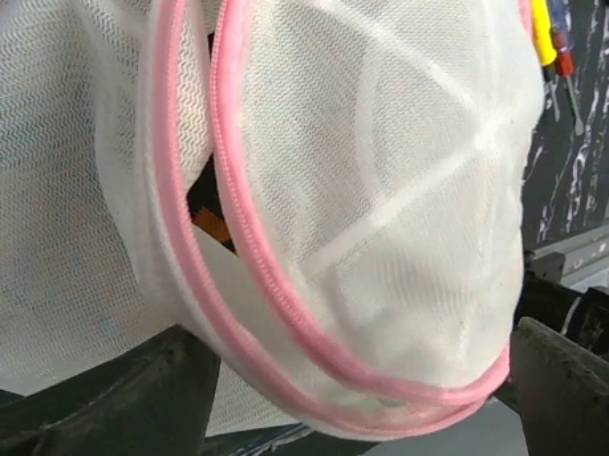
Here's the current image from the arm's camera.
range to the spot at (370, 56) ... 129 mm
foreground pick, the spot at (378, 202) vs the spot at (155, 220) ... The spot at (155, 220)
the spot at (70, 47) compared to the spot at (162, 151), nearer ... The spot at (162, 151)
